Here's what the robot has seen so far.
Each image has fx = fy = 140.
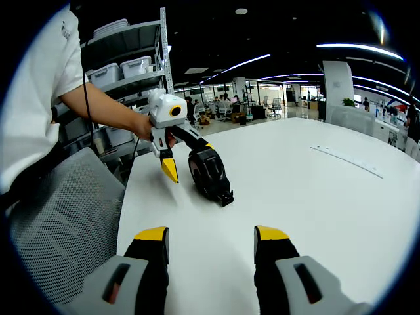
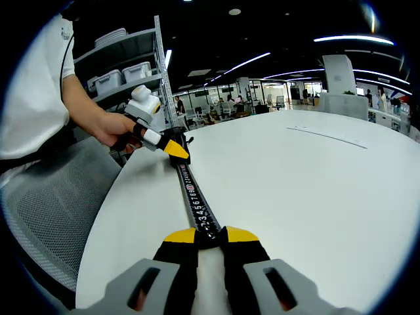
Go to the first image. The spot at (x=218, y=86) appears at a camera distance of 211.7 in.
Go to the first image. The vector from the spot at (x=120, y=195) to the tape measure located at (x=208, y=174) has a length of 10.0 in.
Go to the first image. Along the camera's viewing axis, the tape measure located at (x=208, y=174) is 8.8 in out.
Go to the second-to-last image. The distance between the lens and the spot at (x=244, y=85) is 202.3 in.
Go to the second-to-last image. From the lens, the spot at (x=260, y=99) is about 205.0 in away.
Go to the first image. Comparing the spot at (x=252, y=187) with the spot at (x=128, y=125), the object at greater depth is the spot at (x=128, y=125).
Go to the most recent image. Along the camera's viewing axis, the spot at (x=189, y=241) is 3.2 in out.
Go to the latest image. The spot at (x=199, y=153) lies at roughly 14.2 in from the camera.
